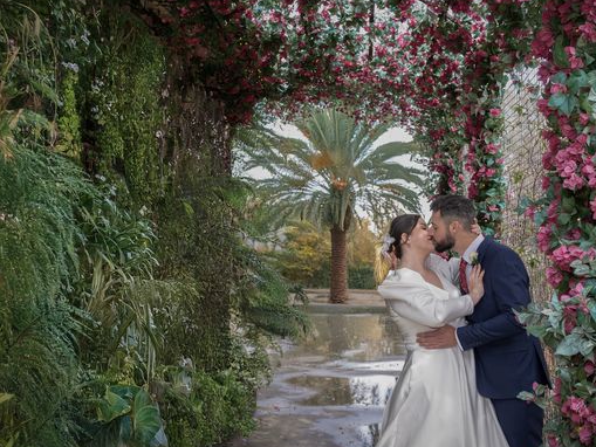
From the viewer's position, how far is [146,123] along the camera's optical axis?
188 inches

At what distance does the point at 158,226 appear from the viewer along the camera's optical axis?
5380 mm

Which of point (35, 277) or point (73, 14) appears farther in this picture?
point (73, 14)

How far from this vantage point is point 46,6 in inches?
136

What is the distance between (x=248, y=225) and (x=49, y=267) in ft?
16.8

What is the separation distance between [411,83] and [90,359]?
16.1ft

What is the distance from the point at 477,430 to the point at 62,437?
7.45 ft

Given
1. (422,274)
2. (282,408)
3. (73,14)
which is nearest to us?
(73,14)

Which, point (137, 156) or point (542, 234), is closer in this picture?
point (542, 234)

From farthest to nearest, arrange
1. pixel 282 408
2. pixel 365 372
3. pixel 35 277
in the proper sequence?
pixel 365 372 → pixel 282 408 → pixel 35 277

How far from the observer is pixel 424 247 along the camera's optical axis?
435 cm

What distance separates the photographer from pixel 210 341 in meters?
6.30

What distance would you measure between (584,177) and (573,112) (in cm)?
22

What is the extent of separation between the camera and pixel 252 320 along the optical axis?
794cm

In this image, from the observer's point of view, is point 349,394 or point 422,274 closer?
point 422,274

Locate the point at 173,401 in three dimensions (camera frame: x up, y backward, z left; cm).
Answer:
(-113, -479, 78)

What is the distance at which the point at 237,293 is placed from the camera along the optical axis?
7154 mm

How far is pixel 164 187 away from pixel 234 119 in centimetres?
249

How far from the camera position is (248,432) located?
6484mm

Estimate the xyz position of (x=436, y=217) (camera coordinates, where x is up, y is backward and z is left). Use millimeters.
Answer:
(38, -4411, -822)

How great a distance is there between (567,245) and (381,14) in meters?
4.52

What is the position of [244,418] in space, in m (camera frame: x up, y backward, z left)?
(-1.72, -6.68, 0.47)

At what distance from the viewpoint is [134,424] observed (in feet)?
11.1
